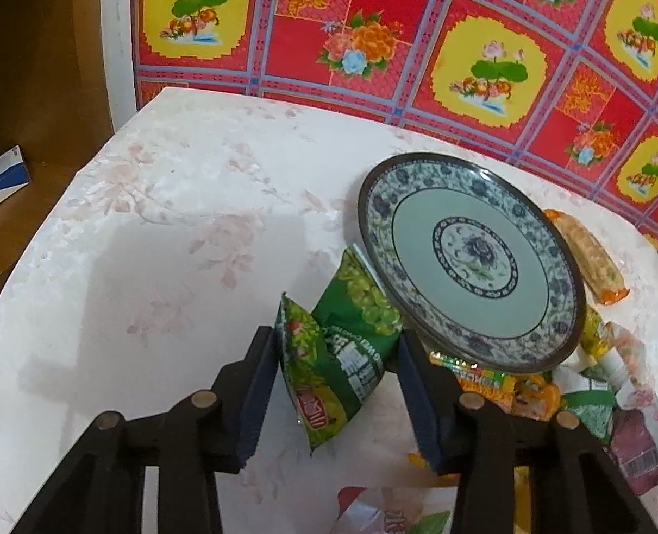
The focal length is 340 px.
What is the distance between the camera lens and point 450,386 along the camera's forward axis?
8.6 centimetres

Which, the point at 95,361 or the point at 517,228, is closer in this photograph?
the point at 95,361

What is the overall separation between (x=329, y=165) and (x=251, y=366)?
174 mm

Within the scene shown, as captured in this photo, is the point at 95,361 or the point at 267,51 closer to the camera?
the point at 95,361

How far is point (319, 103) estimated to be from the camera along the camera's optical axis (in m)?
0.305

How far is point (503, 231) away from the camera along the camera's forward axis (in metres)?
0.225

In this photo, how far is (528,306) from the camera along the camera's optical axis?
7.33 inches

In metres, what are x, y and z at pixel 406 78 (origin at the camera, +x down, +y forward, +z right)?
(-0.178, 0.273, 0.074)

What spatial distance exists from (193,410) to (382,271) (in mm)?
113

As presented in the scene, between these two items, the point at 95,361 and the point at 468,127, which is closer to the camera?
the point at 95,361

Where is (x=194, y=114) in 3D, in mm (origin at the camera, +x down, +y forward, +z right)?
(-127, 242, -114)

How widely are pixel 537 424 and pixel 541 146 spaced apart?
0.347 m

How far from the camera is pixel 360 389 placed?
11.2cm

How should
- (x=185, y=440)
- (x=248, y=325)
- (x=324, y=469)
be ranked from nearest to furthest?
1. (x=185, y=440)
2. (x=324, y=469)
3. (x=248, y=325)

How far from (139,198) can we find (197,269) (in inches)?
2.67

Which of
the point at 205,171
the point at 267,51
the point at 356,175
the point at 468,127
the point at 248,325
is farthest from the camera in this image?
the point at 468,127

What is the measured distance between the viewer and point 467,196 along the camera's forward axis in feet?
0.786

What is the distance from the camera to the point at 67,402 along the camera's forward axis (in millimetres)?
105

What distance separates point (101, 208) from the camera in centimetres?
16.7

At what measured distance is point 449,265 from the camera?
193 mm

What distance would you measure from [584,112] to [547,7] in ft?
0.426

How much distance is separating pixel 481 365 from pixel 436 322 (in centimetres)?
3.2

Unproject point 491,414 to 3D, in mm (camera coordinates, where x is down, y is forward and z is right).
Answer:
(37, 69, 40)
